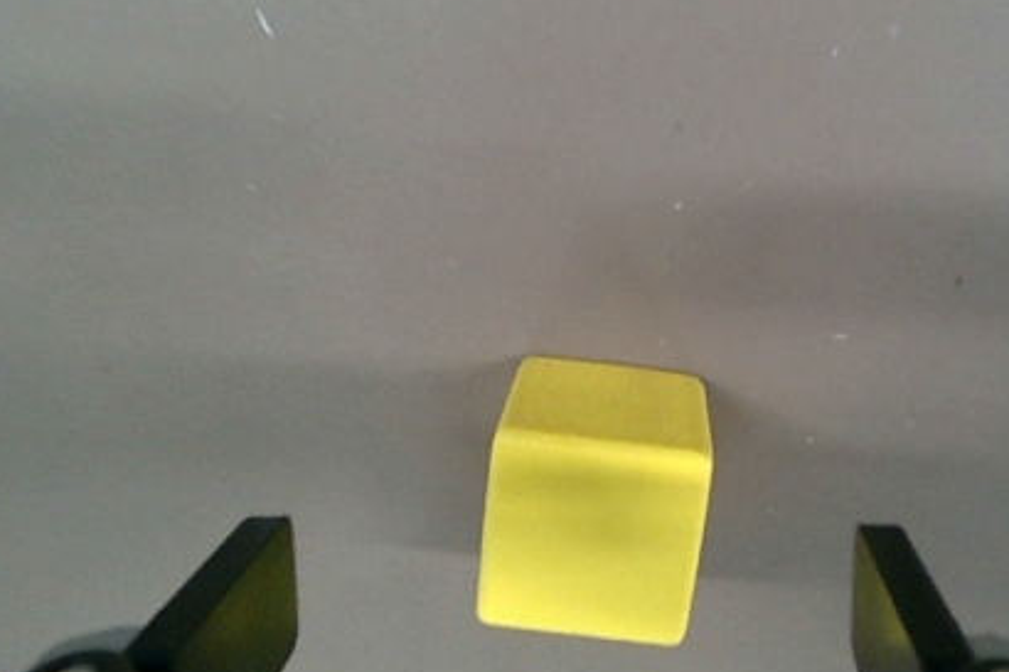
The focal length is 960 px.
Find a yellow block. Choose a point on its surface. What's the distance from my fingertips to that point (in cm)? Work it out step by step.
Where the fingertips would meet: pixel (583, 547), depth: about 16.4 cm
Yellow block: pixel (599, 486), depth: about 21.8 cm
Forward = object depth - fingertip depth = 21.8 - 16.4 = 5.4 cm
Right of the fingertips: about 0.0 cm
Down from the fingertips: about 0.6 cm
Distance = sqrt(forward^2 + right^2 + down^2) = sqrt(5.4^2 + 0.0^2 + 0.6^2) = 5.4 cm
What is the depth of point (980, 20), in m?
0.237
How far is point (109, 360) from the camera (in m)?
0.259
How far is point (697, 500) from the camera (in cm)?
21.7
